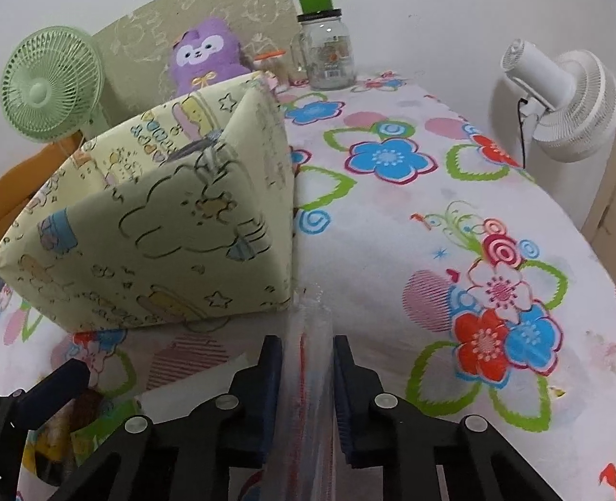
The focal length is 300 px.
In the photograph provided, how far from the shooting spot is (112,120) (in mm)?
532

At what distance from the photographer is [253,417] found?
70 millimetres

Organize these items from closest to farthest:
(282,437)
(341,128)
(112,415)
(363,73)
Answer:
(282,437), (112,415), (341,128), (363,73)

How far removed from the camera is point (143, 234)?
0.353 ft

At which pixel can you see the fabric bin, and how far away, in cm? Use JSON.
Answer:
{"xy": [153, 239], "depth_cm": 11.0}

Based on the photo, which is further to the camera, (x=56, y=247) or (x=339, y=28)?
(x=339, y=28)

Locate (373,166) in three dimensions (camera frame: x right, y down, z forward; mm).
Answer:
(55, -72, 242)

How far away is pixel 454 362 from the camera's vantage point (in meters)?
0.119

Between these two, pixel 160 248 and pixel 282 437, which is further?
pixel 160 248

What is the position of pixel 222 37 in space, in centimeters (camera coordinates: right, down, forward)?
(-14.8, -38.1, 40.9)

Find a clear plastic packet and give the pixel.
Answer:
(307, 403)

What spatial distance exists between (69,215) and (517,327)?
0.220 metres

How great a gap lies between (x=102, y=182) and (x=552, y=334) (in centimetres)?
37.2

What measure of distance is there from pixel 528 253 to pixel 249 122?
0.176 m

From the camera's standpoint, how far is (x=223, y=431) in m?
0.065

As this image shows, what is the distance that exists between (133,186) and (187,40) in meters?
0.510

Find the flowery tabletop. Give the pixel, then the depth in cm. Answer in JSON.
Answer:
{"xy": [475, 210], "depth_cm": 18.4}

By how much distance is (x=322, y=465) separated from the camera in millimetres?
75

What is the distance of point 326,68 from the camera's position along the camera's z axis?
0.408 meters

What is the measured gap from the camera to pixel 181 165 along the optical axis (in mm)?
93
